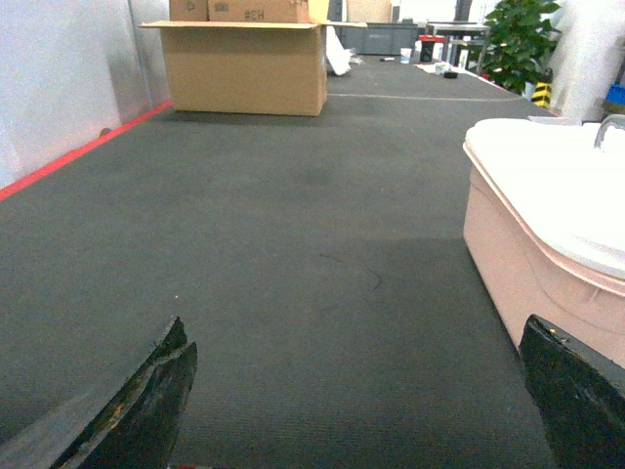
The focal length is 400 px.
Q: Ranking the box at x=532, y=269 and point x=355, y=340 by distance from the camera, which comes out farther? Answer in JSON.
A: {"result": "point x=355, y=340"}
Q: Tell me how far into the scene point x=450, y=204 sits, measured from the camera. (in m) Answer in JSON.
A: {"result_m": 0.674}
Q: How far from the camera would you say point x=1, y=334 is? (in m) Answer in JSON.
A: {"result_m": 0.399}
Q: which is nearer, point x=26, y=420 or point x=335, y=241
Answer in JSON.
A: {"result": "point x=26, y=420"}
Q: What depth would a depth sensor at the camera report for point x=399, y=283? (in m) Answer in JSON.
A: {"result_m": 0.475}
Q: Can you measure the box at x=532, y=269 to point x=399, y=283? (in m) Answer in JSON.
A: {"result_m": 0.175}
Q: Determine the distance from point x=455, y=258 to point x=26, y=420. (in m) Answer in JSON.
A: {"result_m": 0.482}
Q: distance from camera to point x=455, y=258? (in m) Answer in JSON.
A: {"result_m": 0.522}
